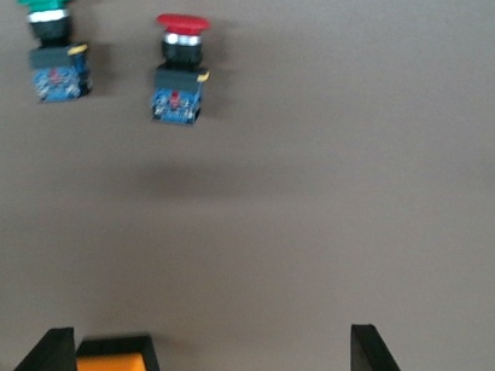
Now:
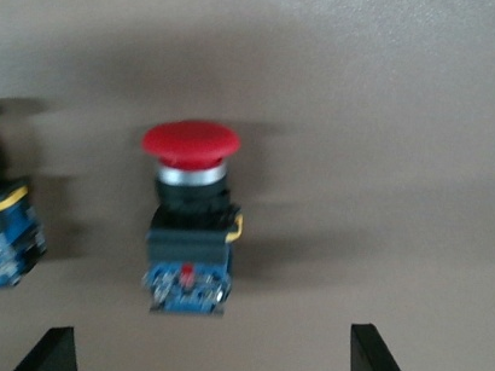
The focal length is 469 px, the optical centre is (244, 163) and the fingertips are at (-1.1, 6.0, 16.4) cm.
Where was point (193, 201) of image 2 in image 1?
[181, 54]
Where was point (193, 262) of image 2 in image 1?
[178, 91]
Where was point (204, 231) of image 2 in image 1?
[186, 72]
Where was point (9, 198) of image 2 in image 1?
[78, 47]
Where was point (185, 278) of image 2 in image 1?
[173, 100]
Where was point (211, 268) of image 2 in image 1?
[188, 95]
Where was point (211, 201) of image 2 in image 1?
[191, 55]
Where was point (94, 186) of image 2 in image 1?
[126, 50]
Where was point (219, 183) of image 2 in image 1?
[197, 46]
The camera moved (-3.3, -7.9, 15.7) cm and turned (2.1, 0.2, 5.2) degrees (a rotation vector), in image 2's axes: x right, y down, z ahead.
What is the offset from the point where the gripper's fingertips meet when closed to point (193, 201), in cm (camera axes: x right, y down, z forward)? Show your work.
In image 1: (181, 54)
Lens distortion: small
With the camera's turn undone = (181, 54) rotated by (-2.1, -0.2, -5.2) degrees = (171, 78)
Parallax in y = 78 - 201 = -123 px
Pixels from centre = 78 - 163 = -85 px
Depth = (focal length * move down - pixels from centre * move ahead) / parallax = (469 * (-7.9) - (-85) * 15.7) / (-123) = (-3705.1 - (-1334.5)) / (-123) = -2370.6 / (-123) = 19.3 cm
Right of the camera = (x - centre x) * depth / focal length = (193 - 244) * 19.3 / 469 = -2.1 cm
Down from the camera = (y - centre y) * depth / focal length = (201 - 163) * 19.3 / 469 = 1.6 cm
Offset = (right, down, depth) - fingertips = (-2.1, 1.6, 19.3) - (-1.1, 6.0, 16.4) = (-1.0, -4.4, 2.9) cm
Would the fingertips close on that exact spot? no
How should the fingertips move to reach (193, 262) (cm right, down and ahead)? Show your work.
In image 1: (178, 91)
Lens distortion: small
With the camera's turn undone = (178, 91) rotated by (-2.1, -0.2, -5.2) degrees = (171, 115)
Parallax in y = 115 - 262 = -147 px
Pixels from centre = 115 - 163 = -48 px
Depth = (focal length * move down - pixels from centre * move ahead) / parallax = (469 * (-7.9) - (-48) * 15.7) / (-147) = (-3705.1 - (-753.6)) / (-147) = -2951.5 / (-147) = 20.1 cm
Right of the camera = (x - centre x) * depth / focal length = (193 - 244) * 20.1 / 469 = -2.2 cm
Down from the camera = (y - centre y) * depth / focal length = (262 - 163) * 20.1 / 469 = 4.2 cm
Offset = (right, down, depth) - fingertips = (-2.2, 4.2, 20.1) - (-1.1, 6.0, 16.4) = (-1.1, -1.8, 3.7) cm
Would the fingertips close on that exact spot? no
